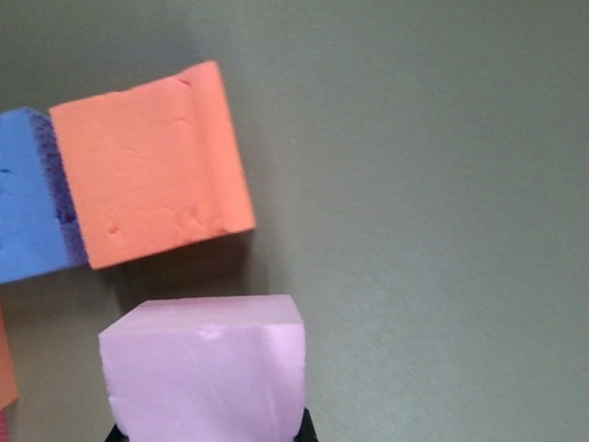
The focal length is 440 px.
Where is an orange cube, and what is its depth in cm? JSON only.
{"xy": [150, 155], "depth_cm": 15.3}
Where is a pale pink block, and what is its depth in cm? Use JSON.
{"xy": [205, 373], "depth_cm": 13.2}
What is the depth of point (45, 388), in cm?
22.8
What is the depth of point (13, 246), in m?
0.161
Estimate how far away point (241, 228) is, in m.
0.154
